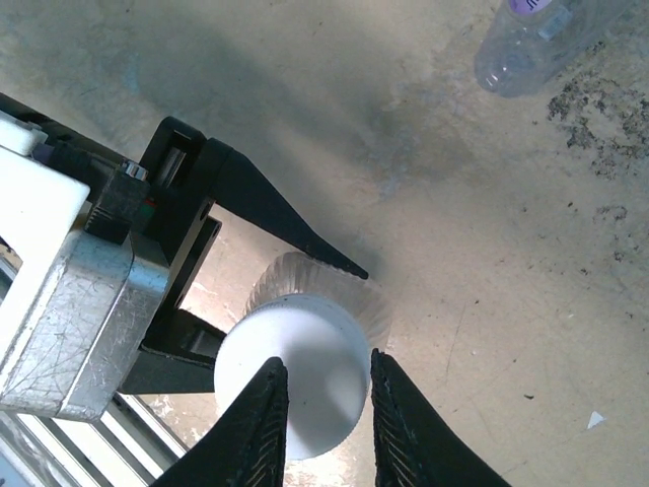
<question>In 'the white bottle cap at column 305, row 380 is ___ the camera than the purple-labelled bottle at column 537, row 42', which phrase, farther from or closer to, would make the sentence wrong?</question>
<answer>Farther from</answer>
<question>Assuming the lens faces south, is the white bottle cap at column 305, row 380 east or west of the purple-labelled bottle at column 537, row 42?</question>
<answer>East</answer>
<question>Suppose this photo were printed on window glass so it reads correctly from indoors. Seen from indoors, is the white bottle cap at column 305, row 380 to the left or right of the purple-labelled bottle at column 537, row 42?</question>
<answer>Left</answer>
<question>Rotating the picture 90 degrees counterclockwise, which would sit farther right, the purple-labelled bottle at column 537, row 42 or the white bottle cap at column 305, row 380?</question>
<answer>The white bottle cap</answer>
